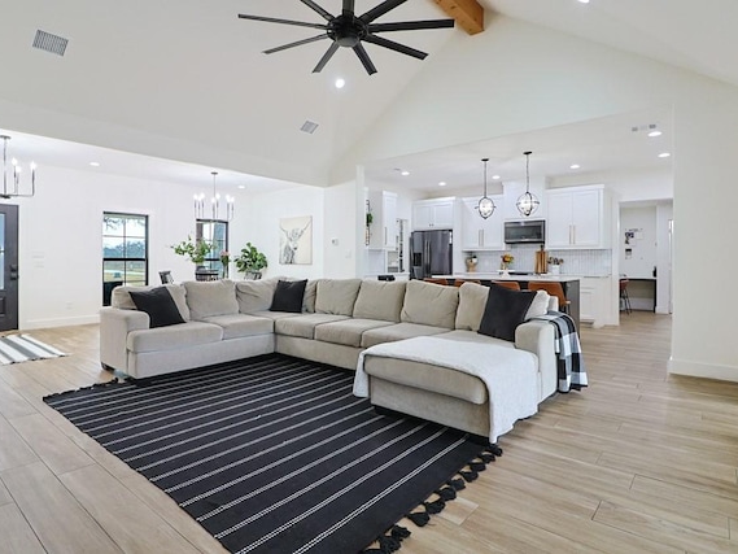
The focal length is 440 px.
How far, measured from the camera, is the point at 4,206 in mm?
6667

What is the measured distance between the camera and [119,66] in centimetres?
443

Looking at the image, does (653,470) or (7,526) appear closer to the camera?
(7,526)

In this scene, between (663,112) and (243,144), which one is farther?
(243,144)

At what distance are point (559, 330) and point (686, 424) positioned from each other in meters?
1.00

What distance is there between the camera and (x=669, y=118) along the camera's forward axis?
4.93m

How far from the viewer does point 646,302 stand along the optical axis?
1004 cm

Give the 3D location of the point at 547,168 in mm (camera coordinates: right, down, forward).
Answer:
(3235, -1975, 7991)

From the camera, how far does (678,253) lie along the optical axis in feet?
14.4

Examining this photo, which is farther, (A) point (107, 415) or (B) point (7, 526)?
(A) point (107, 415)

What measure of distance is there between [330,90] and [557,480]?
5453 millimetres

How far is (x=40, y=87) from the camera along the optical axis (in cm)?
435

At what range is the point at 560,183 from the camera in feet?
29.0

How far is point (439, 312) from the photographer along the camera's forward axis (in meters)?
4.35

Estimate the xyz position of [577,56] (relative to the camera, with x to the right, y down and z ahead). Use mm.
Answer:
(2288, -2422, 4853)

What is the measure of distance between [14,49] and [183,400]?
11.7 feet

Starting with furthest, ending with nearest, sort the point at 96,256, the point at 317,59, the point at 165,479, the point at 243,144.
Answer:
the point at 96,256, the point at 243,144, the point at 317,59, the point at 165,479

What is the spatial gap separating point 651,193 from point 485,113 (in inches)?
181

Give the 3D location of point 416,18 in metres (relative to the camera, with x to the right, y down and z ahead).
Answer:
(0.58, -3.13, 5.29)

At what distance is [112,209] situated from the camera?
7906 millimetres

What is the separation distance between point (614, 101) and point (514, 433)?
3774 mm

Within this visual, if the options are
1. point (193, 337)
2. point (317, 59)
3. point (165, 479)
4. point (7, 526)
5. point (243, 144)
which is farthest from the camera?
point (243, 144)

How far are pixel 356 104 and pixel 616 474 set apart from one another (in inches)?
222
